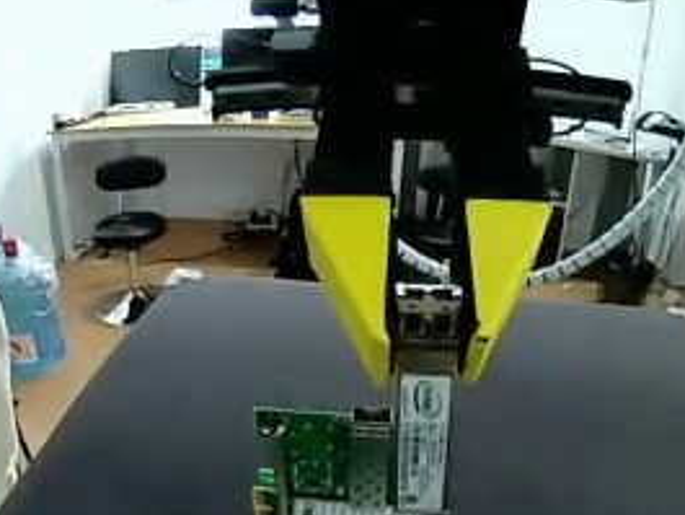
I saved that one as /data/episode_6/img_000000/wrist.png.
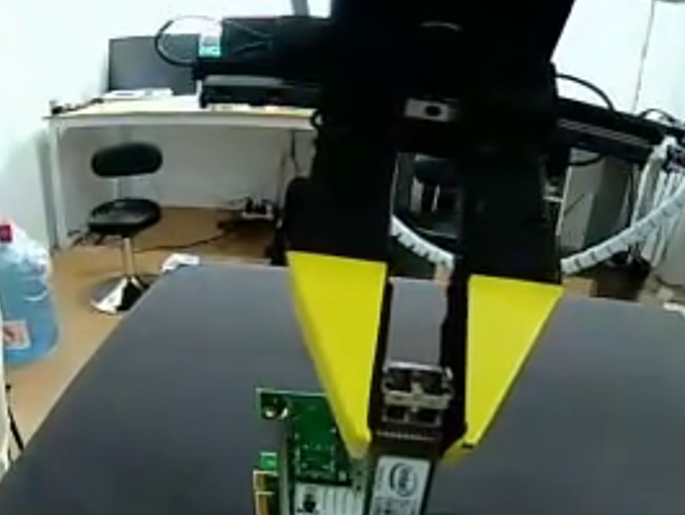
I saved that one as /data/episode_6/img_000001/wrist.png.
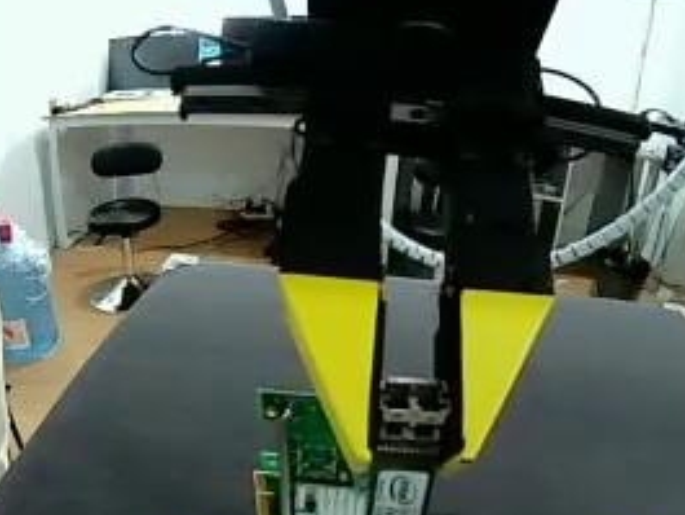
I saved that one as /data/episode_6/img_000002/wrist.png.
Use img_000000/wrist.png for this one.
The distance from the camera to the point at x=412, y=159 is 2.38m.
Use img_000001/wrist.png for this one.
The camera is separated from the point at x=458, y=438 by 0.12m.
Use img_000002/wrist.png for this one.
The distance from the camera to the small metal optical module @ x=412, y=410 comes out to 0.12m.
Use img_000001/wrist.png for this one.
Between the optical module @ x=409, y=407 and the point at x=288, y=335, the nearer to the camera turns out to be the optical module @ x=409, y=407.
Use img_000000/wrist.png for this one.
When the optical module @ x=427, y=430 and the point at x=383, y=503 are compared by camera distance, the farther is the point at x=383, y=503.
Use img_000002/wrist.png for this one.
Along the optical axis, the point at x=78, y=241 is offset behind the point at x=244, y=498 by 2.49m.
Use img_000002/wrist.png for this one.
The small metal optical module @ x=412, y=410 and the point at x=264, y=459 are 0.13m apart.
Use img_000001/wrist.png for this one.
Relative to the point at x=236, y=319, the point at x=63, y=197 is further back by 2.06m.
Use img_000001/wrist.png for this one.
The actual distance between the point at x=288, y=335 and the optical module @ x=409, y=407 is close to 0.43m.
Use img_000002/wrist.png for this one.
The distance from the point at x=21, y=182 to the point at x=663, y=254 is 3.14m.
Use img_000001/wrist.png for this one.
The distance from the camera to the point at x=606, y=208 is 2.66m.
